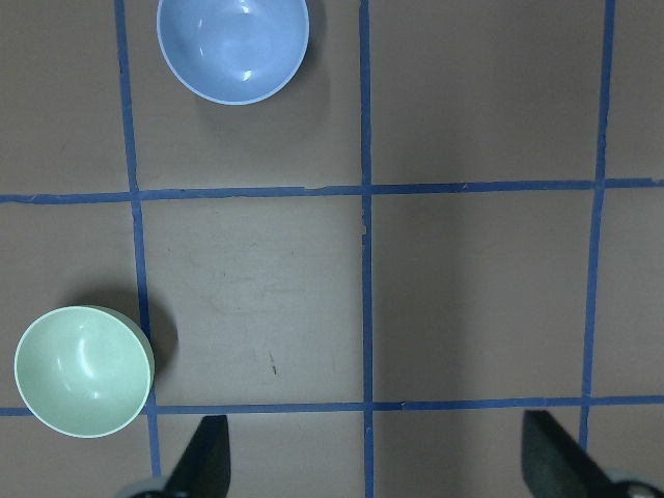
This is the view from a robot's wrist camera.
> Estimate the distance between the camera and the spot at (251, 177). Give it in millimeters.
499 mm
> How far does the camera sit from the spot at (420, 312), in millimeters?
519 mm
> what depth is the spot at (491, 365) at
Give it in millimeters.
527 mm
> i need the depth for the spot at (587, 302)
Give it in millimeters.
516 mm
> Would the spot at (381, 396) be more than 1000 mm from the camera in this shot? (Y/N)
N
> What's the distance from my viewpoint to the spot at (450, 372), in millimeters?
529 mm
